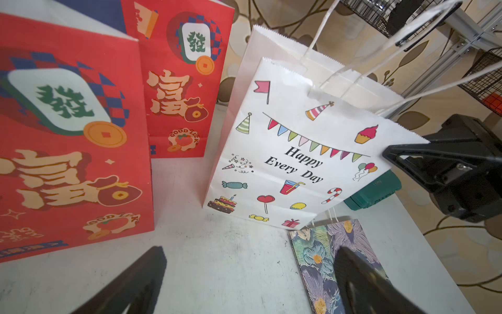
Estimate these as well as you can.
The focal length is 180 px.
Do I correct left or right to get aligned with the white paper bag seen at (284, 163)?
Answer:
Right
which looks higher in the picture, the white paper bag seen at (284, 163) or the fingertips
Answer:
The white paper bag seen at (284, 163)
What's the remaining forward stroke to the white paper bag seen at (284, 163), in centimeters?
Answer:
14.7 cm
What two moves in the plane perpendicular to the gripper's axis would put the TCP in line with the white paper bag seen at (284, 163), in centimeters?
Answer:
4.7 cm right / 2.8 cm down
